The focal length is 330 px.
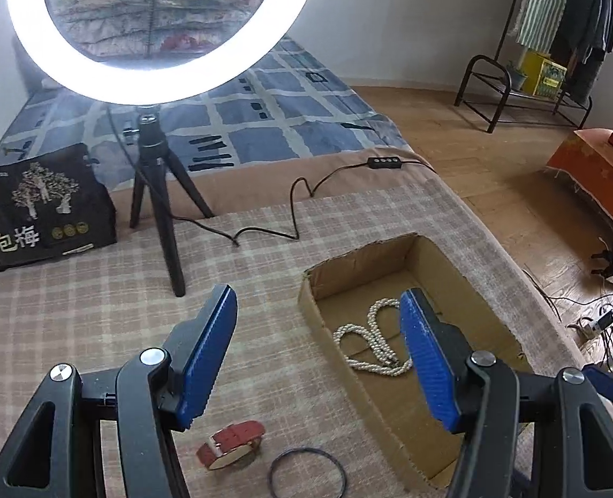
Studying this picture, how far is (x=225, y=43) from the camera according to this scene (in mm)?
229

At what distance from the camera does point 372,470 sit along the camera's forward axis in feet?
0.868

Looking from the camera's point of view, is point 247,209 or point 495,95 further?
point 495,95

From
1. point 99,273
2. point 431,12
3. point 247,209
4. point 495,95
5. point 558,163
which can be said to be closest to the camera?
point 99,273

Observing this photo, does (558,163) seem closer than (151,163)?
No

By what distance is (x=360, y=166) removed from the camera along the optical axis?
57.9cm

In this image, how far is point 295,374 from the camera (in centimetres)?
32.6

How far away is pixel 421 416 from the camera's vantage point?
0.982 feet

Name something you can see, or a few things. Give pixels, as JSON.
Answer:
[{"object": "clothes rack", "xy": [577, 10]}]

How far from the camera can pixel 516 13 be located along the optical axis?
47.03 inches

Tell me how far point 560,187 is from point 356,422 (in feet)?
5.559

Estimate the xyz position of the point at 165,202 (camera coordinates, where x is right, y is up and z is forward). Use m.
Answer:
(-0.150, 0.046, 0.327)

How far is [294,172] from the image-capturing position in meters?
0.545

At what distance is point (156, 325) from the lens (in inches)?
13.31

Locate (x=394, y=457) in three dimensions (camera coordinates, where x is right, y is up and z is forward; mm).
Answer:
(76, -191, 248)

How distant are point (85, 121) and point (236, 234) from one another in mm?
535

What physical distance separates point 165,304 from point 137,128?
0.198 meters

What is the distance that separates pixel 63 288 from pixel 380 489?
16.68 inches
